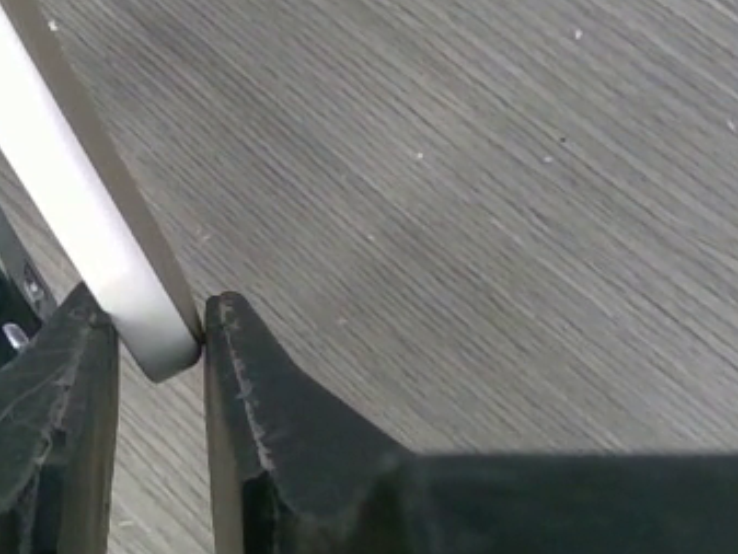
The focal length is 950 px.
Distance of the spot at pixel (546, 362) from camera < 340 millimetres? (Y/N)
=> Y.
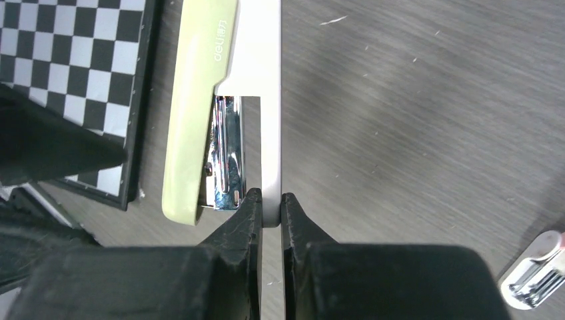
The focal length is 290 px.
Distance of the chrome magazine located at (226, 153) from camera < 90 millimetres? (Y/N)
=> N.
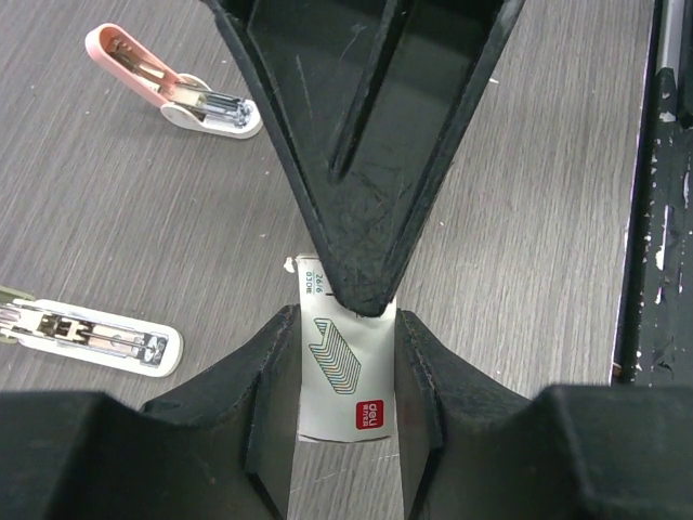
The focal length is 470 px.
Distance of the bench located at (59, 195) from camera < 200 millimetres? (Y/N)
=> N.
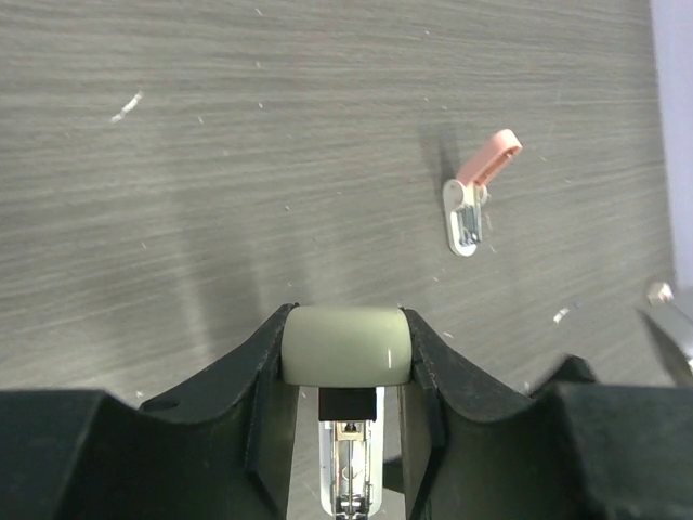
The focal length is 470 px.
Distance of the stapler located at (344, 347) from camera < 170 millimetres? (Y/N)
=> Y.
